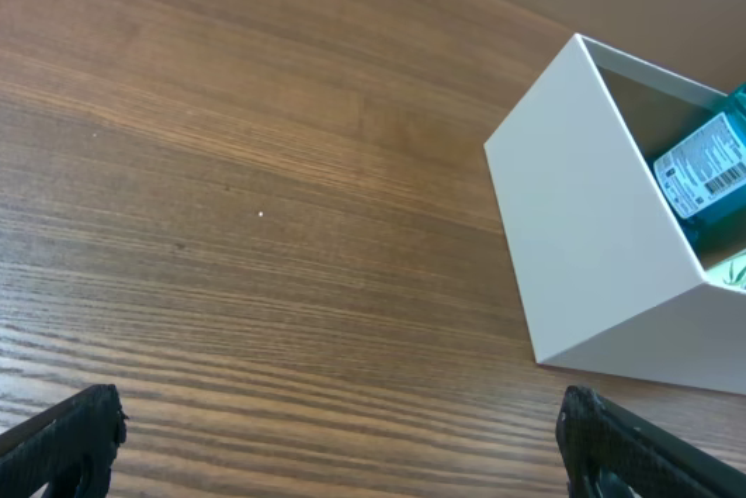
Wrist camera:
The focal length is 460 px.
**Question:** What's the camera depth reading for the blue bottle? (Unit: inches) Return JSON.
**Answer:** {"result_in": 12.1}

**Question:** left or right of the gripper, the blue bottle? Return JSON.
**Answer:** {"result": "right"}

